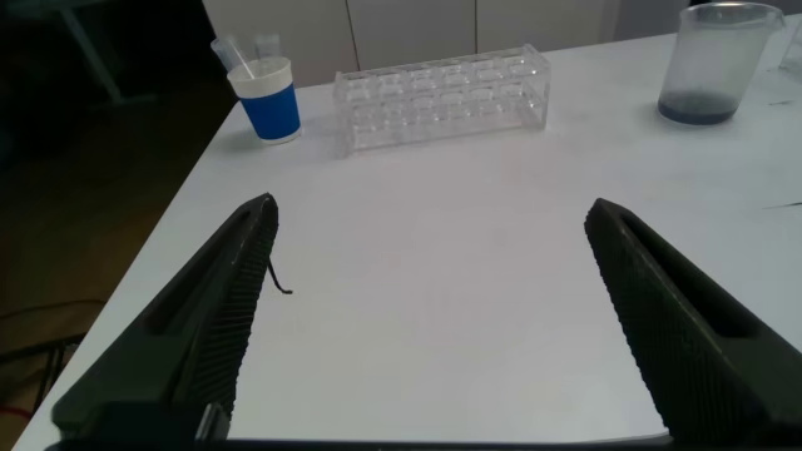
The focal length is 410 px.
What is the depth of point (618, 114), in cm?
46.8
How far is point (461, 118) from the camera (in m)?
0.467
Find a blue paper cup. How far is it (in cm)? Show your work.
Location: (266, 89)
Edge pixels: (257, 61), (277, 143)
Span in the image = sqrt((277 - 257)^2 + (143 - 61)^2) = 84 px
Actual span ≈ 10.0 cm
Distance from the camera = focal length * actual span / span in the image = 410 * 10.0 / 84 = 48.8 cm
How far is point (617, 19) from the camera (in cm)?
103.0
